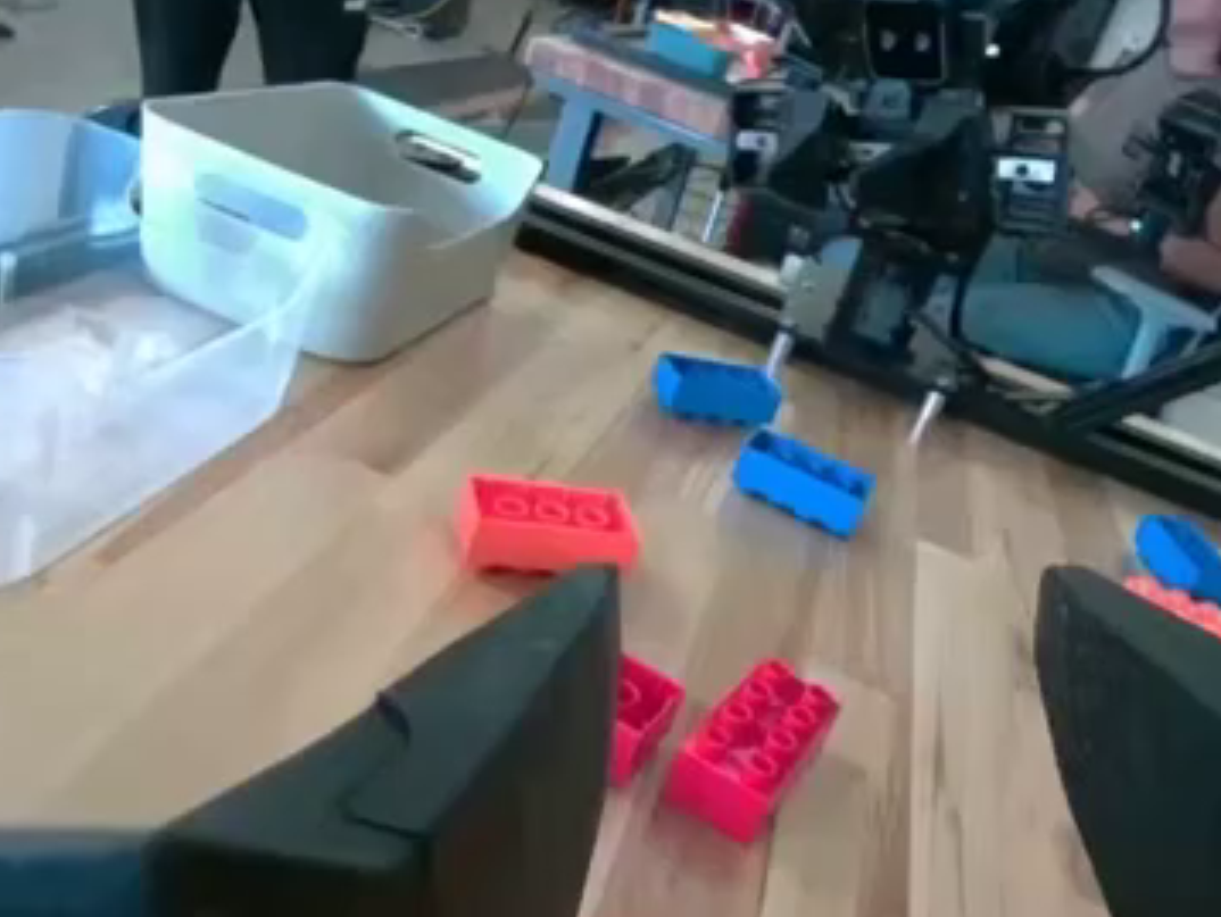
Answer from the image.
Suppose one were moved onto the camera's line of sight to the other, both keeping their distances. Which of the red block at [745, 758] or the blue block at [789, 475] would do the blocking?
the red block

If the photo is rotated 90 degrees clockwise, which ends up farther right: the red block at [745, 758] or the blue block at [789, 475]?
the blue block

Switching sharp focus from the red block at [745, 758] to the blue block at [789, 475], should the focus distance move nearer or farther?
farther

